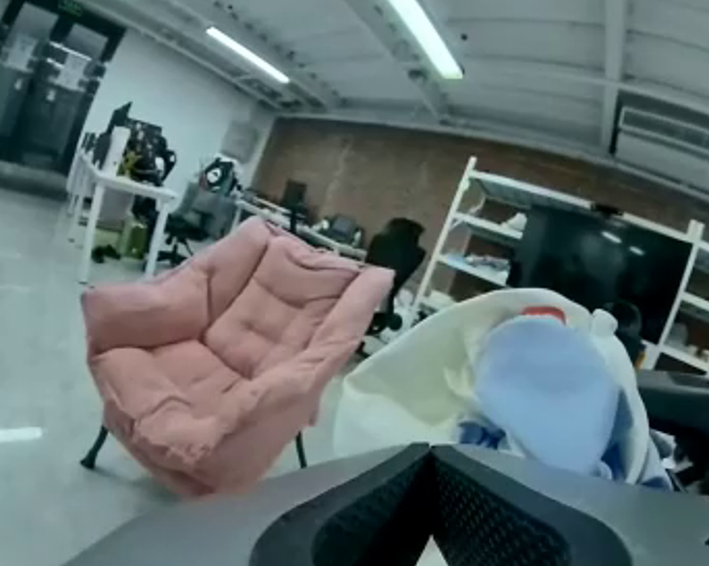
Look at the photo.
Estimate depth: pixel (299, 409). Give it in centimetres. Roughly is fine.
Approximately 79cm.
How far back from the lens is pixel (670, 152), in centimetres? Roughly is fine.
Roughly 164cm.
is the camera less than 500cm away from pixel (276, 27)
yes
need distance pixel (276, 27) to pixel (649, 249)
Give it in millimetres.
~4480mm
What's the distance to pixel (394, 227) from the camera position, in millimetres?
Its depth is about 2040mm.
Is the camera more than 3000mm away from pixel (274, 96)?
yes
